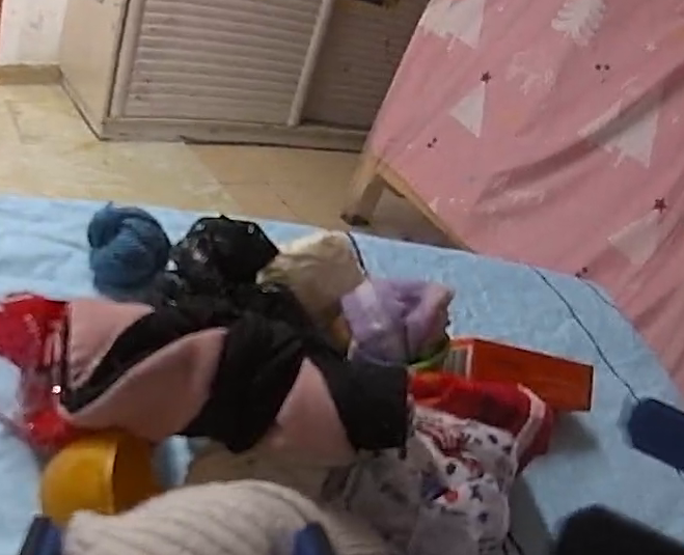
<question>The point at (86, 445) or the point at (472, 309): which one is nearer the camera?</question>
<answer>the point at (86, 445)</answer>
<question>The point at (410, 167) or the point at (645, 298): which one is nearer the camera?</question>
<answer>the point at (645, 298)</answer>
<question>The point at (70, 455) or the point at (39, 456): which one is nearer the camera?</question>
<answer>the point at (70, 455)</answer>
<question>Quick check: how far is the point at (70, 455) from the point at (243, 389)?</question>
<answer>49 millimeters</answer>
<question>please estimate depth for the point at (243, 389)</question>
<answer>160 millimeters</answer>
